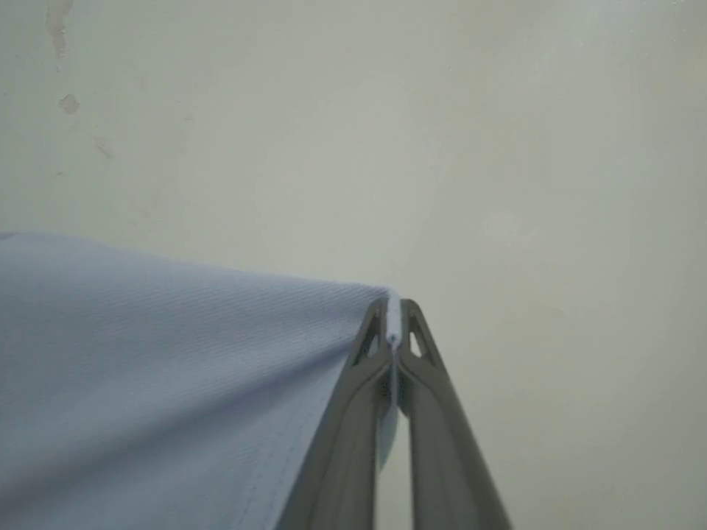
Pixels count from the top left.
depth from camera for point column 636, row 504 around 40.8 centimeters
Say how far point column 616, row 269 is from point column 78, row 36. around 62.3 centimeters
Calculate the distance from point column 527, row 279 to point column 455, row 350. around 11.0 centimeters
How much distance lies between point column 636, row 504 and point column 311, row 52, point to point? around 67.4 centimeters
